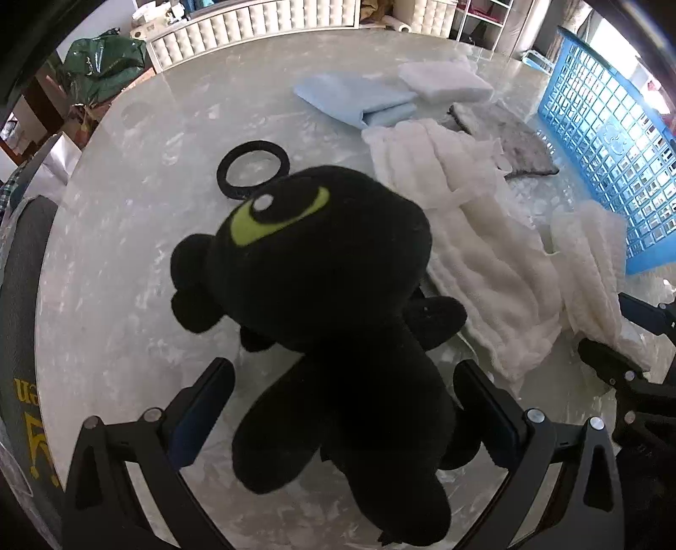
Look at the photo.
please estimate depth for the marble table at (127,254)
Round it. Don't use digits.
Thirteen centimetres
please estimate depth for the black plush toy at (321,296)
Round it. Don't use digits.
Seven centimetres
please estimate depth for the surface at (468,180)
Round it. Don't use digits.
Twelve centimetres
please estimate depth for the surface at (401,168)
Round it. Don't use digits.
Thirteen centimetres
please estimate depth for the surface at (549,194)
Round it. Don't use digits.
Fifteen centimetres
